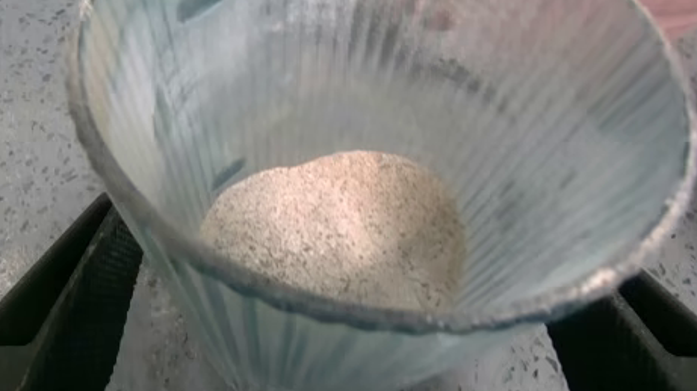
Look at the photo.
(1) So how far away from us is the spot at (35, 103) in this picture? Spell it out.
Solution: eighteen centimetres
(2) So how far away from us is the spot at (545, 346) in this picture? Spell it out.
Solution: sixteen centimetres
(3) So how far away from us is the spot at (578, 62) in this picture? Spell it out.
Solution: ten centimetres
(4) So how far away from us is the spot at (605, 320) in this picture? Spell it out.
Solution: nine centimetres
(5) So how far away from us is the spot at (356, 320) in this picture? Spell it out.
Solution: five centimetres
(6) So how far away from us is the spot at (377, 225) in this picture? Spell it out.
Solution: seventeen centimetres
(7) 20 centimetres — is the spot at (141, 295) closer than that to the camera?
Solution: yes
